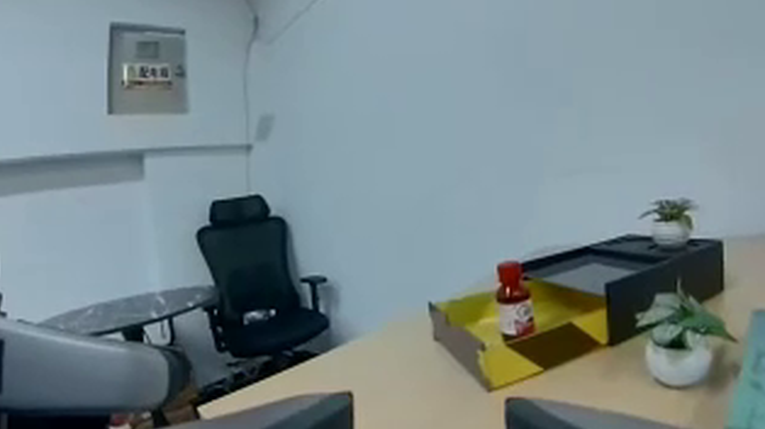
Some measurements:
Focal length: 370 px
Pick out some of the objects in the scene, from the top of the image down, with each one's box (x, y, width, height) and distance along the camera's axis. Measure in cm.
1. metal electrical panel: [107, 24, 81, 91], 178.5 cm
2. black office chair: [197, 195, 132, 175], 196.8 cm
3. small potted plant: [641, 197, 56, 52], 50.8 cm
4. red bottle: [495, 261, 41, 80], 45.4 cm
5. yellow and black box: [429, 280, 180, 110], 39.5 cm
6. round table: [41, 285, 176, 59], 112.4 cm
7. small potted plant: [636, 288, 100, 100], 28.1 cm

